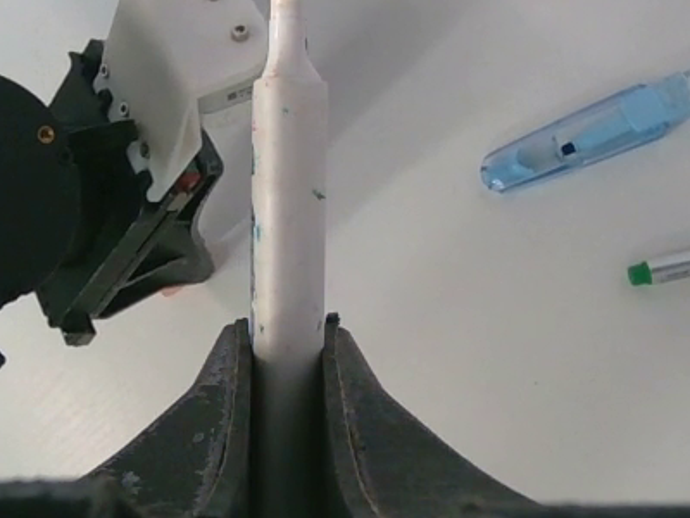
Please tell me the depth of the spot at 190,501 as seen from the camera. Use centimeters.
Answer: around 6.9 cm
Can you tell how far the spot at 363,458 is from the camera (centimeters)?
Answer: around 8.4 cm
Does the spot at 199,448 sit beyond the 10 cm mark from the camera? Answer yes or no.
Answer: no
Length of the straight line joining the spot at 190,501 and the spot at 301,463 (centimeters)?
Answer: around 5.0 cm
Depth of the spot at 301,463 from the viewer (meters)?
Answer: around 0.118 m
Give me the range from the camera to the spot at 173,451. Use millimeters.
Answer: around 84 mm
